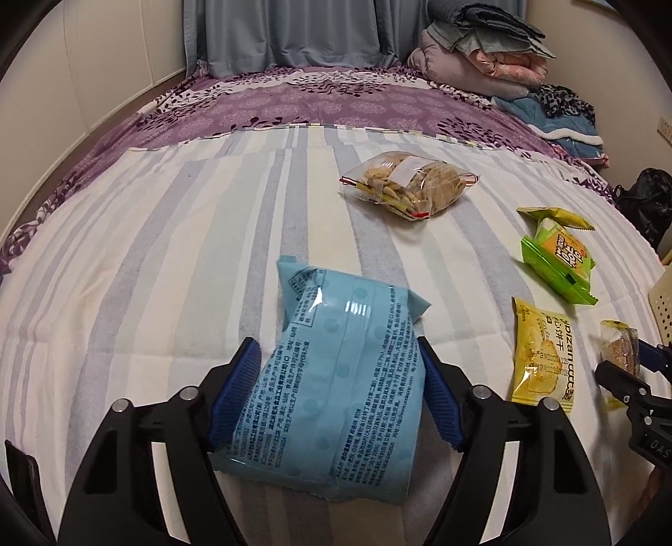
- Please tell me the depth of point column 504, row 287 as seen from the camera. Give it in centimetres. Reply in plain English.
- The camera is 14.6 cm from point column 504, row 287.
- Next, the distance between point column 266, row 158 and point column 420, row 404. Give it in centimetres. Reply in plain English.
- Somewhere around 28.6 cm.
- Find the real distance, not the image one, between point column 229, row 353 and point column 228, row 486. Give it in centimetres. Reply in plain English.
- I'd say 6.8 cm.
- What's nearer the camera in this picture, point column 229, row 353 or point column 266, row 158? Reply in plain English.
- Going with point column 229, row 353.
